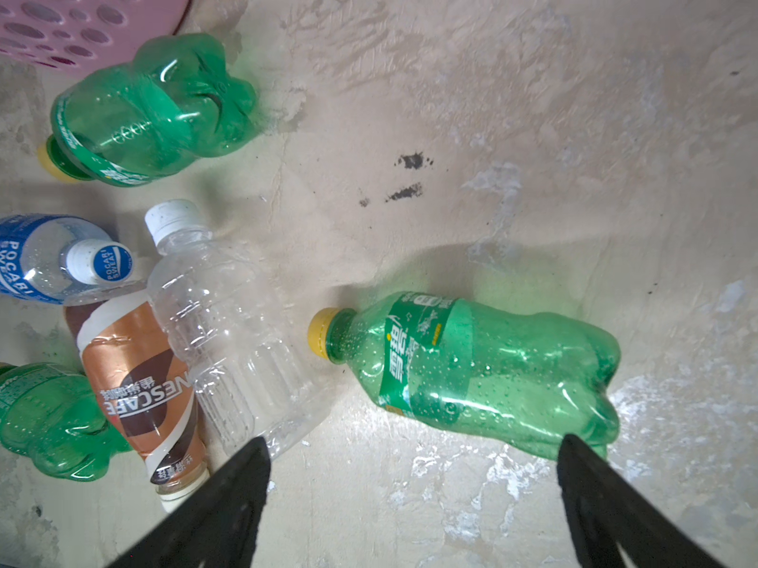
Operator: To bring the green bottle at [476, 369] to the pink perforated bin at [75, 36], is the motion to the right or to the left in the image?
Robot: left
Operator: With a forward move of 8 centimetres, do the fingertips end up beyond where they'd be level with the green bottle?
Robot: yes
Operator: If a person carried the green bottle to the pink perforated bin at [75, 36], would they be moving it farther from the camera or closer to the camera?
Robot: farther
Operator: To place the green bottle at the pink perforated bin at [75, 36], would a person move it down or up in the picture?
Robot: up
